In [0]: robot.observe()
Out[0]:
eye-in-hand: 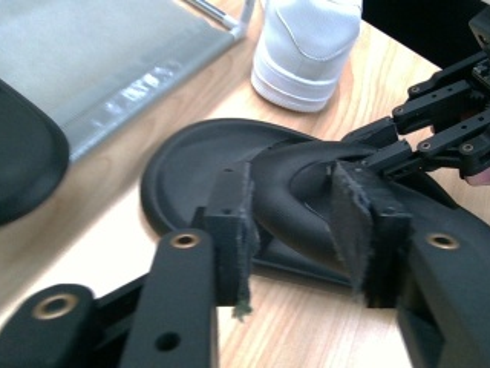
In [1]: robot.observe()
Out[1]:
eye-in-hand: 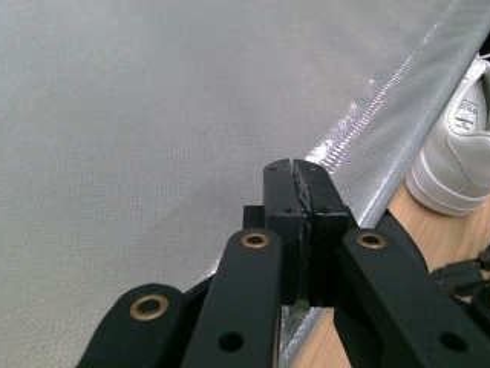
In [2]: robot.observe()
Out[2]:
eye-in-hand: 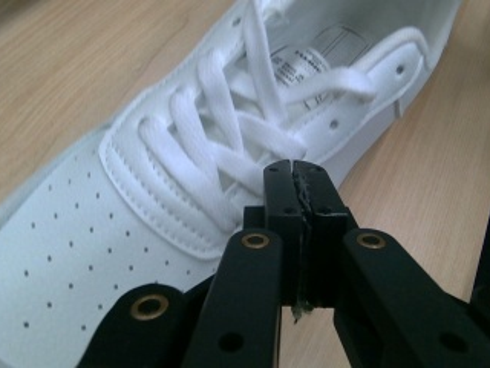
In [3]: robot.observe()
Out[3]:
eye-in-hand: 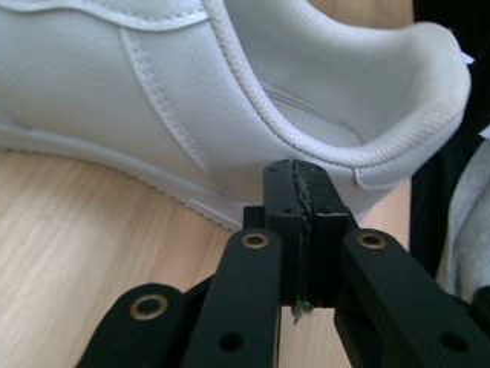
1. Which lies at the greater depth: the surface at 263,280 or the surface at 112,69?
surface at 112,69
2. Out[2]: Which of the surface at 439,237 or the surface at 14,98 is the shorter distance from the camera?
surface at 14,98
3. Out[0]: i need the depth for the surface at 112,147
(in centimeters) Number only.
24.9
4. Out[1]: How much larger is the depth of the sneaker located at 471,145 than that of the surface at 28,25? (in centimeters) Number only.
14.3
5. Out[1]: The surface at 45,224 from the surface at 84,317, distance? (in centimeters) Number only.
3.6
